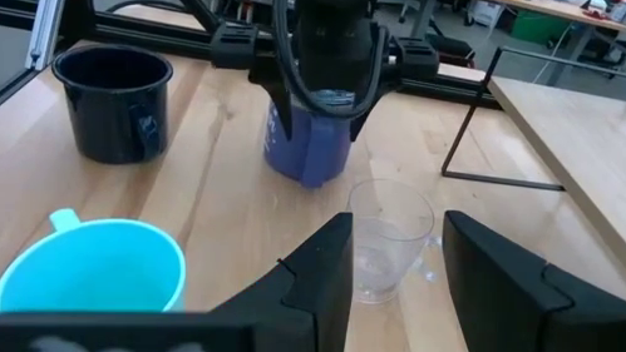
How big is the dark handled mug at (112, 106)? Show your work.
Physical span ≈ 12.3 cm
Opposite edges: (112, 45), (112, 163)
Span in pixels = 163 − 45 = 118 px
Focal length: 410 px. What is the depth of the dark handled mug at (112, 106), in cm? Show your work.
Distance from the camera = focal length × physical span ÷ span in pixels = 410 × 12.3 ÷ 118 = 42.7 cm
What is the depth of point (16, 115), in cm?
42.8
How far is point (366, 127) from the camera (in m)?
0.59
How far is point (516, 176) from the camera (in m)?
0.57
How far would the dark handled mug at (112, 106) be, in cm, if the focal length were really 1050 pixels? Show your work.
Distance from the camera = focal length × physical span ÷ span in pixels = 1050 × 12.3 ÷ 118 = 109.4 cm
